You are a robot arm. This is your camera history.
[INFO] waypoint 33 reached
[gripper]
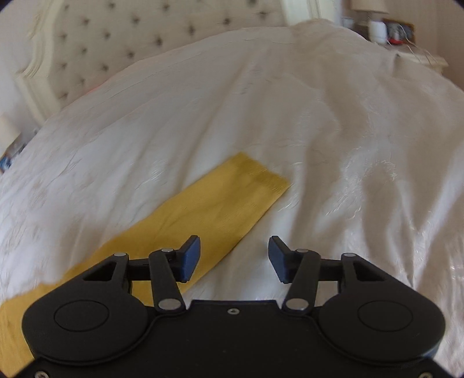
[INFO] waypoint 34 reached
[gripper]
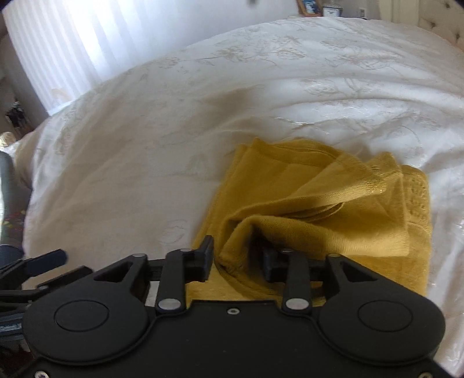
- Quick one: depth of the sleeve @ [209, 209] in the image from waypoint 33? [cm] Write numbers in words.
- Twenty centimetres.
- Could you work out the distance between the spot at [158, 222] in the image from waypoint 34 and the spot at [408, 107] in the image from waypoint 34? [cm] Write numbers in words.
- Thirty-eight centimetres.
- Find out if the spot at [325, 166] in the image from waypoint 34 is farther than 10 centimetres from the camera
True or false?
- True.
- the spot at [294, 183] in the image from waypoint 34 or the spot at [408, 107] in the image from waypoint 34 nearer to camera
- The spot at [294, 183] in the image from waypoint 34.
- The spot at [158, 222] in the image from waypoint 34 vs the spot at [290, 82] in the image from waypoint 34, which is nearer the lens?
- The spot at [158, 222] in the image from waypoint 34.
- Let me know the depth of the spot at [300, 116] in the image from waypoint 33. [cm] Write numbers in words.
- Twenty-five centimetres.
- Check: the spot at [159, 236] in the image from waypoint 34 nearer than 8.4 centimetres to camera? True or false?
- False.
